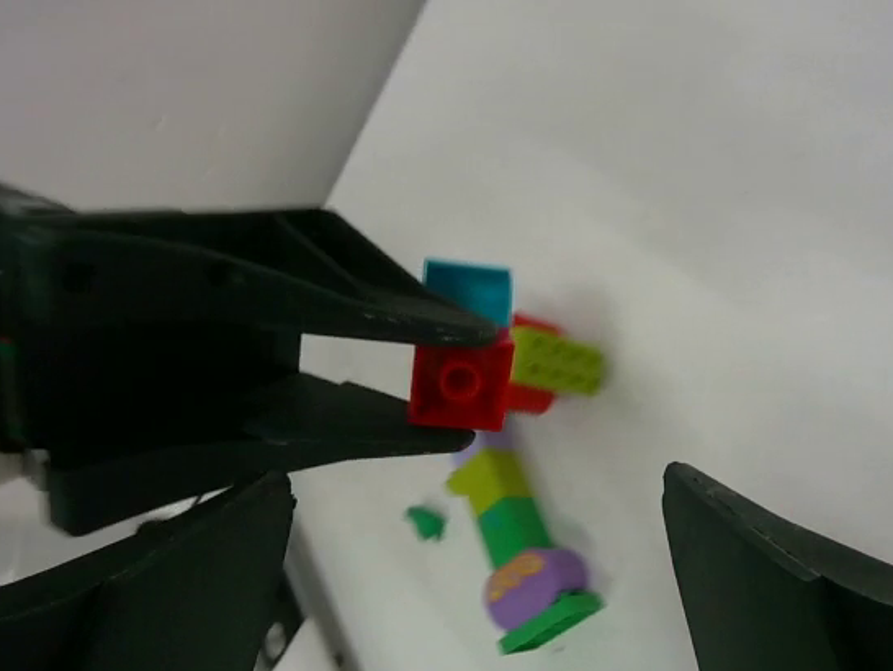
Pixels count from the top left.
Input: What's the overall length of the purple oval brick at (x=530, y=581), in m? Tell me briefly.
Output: 0.07 metres.
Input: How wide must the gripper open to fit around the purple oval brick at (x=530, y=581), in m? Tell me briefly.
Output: My estimate is 0.04 metres.
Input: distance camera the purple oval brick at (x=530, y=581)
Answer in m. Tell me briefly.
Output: The purple oval brick at (x=530, y=581) sits about 0.39 metres away.
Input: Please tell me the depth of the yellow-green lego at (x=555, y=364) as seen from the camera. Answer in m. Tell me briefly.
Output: It's 0.38 metres away.
